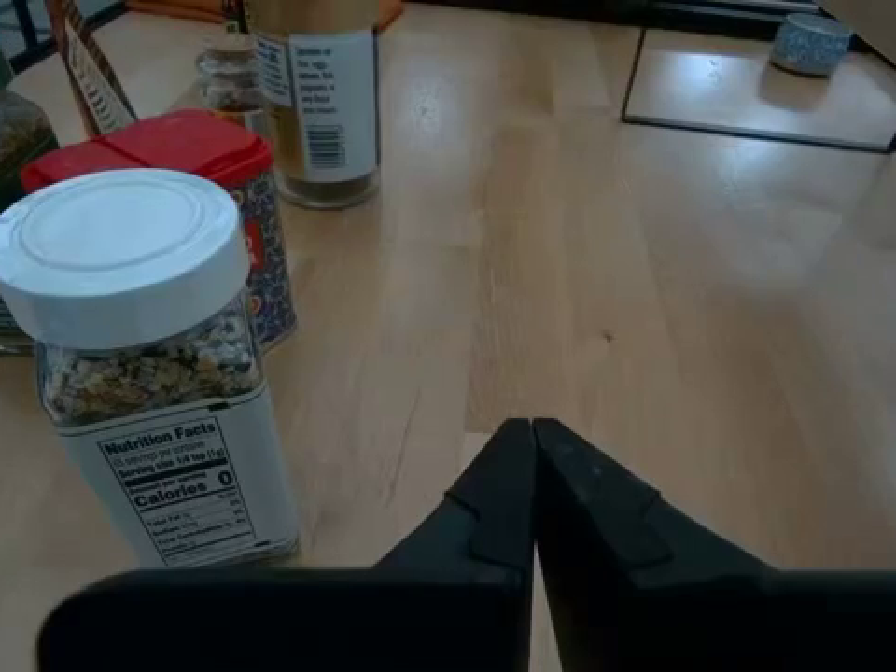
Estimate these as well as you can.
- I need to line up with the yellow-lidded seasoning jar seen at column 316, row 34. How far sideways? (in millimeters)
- 78 mm to the left
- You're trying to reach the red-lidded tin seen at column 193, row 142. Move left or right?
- left
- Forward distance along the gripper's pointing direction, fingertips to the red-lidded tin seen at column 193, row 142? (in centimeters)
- 10.7 cm
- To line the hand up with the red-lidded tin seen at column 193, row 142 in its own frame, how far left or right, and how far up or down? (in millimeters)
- 100 mm to the left, 47 mm up
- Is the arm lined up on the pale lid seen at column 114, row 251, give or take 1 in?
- no
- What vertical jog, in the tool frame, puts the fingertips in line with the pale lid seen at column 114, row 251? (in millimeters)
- 32 mm up
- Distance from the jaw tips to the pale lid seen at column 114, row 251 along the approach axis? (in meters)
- 0.012 m
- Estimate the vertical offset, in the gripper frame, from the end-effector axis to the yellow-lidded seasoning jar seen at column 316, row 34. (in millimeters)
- 87 mm up
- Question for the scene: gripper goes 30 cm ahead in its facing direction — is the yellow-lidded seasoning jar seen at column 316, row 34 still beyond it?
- no
